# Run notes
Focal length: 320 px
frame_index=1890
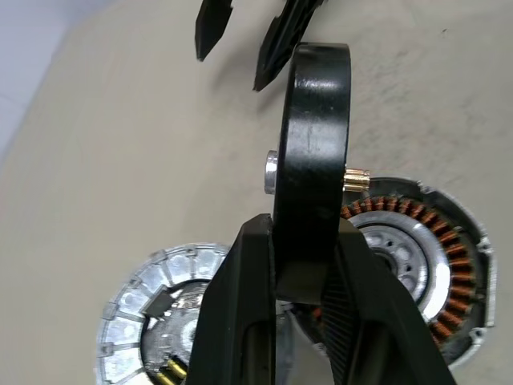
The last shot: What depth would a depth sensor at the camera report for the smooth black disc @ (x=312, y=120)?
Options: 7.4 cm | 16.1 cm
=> 7.4 cm
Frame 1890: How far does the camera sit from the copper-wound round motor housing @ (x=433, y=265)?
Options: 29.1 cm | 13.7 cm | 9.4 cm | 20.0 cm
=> 13.7 cm
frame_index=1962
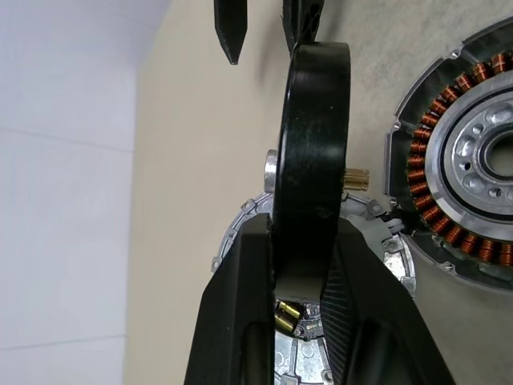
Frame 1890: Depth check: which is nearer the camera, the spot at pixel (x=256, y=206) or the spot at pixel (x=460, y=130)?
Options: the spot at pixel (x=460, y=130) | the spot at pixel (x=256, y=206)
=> the spot at pixel (x=460, y=130)
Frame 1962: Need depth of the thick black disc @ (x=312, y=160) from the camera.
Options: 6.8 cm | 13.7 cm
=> 6.8 cm
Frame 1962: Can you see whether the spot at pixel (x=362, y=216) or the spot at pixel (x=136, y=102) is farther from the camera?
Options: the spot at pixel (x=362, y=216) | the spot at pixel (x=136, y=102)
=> the spot at pixel (x=136, y=102)
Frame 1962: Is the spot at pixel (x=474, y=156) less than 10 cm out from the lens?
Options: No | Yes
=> No
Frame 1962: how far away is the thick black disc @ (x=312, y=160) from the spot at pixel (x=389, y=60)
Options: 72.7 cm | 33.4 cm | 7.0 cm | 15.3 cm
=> 15.3 cm
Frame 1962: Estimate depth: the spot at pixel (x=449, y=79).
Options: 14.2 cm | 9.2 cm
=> 14.2 cm
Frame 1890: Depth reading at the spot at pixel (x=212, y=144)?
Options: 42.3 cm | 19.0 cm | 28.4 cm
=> 28.4 cm
